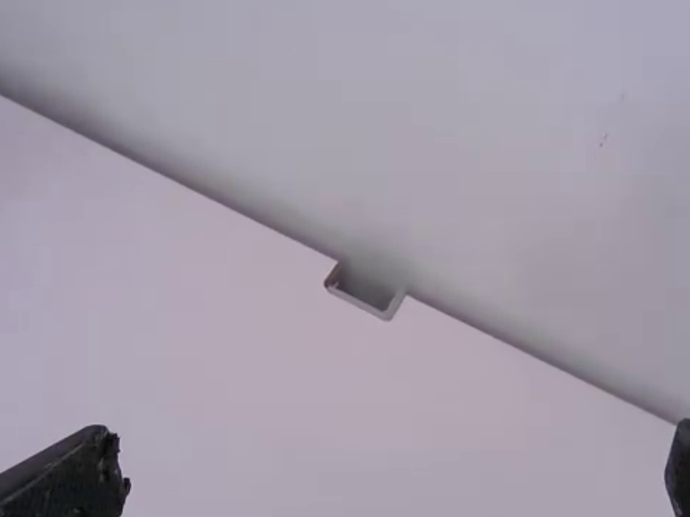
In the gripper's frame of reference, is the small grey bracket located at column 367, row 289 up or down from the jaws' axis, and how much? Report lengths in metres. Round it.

Move 0.18 metres down.

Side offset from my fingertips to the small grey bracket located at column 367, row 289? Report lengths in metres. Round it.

Just about 0.02 metres to the left.

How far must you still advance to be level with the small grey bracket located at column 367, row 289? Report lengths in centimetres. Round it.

About 37 centimetres, forward only.

